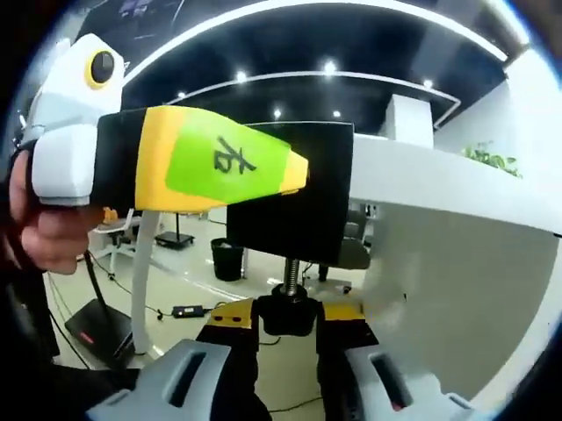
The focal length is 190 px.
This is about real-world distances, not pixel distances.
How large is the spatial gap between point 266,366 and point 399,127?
338.2cm

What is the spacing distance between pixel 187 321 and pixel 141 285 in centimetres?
47.2

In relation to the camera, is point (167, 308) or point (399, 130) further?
point (399, 130)

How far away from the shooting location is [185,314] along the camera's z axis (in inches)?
31.44

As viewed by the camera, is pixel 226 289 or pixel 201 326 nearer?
pixel 201 326

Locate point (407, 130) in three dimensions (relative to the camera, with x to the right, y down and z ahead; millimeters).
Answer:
(1979, -1340, 2418)

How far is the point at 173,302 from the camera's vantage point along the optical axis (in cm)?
89.6

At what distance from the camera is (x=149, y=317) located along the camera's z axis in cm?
68.2

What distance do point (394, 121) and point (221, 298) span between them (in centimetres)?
336.8

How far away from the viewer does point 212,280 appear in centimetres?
128.4

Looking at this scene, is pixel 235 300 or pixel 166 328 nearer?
pixel 166 328

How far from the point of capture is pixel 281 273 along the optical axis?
62.10 inches

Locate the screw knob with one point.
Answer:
(286, 313)

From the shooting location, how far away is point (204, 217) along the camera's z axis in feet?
11.087

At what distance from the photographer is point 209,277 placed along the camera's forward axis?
1.319m

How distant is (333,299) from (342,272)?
1.650ft

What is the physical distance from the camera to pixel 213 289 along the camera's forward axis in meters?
1.151

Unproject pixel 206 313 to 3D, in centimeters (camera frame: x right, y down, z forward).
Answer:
(-47.8, 60.0, 87.9)
